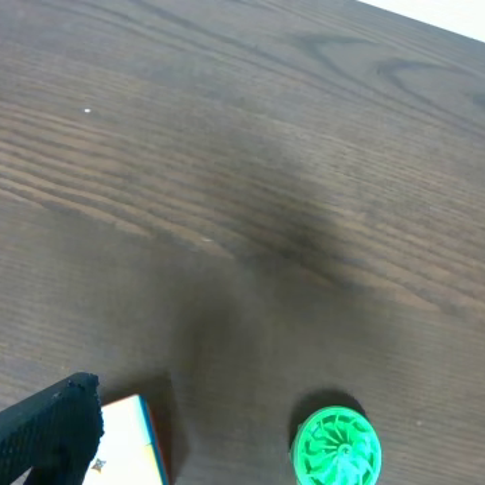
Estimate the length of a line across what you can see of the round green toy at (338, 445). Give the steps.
Actual size ≈ 5.1 cm
Endpoints: (293, 445), (379, 445)
Size in the image = 379 - 293 = 86 px
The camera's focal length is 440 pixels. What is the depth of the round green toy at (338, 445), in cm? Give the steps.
Distance from the camera = focal length · actual size / size in the image = 440 · 5.1 / 86 = 26.1 cm
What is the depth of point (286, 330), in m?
0.303
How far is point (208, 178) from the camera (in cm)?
34.6
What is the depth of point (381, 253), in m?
0.348
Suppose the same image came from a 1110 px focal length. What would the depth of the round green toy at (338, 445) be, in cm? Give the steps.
Distance from the camera = focal length · actual size / size in the image = 1110 · 5.1 / 86 = 65.8 cm
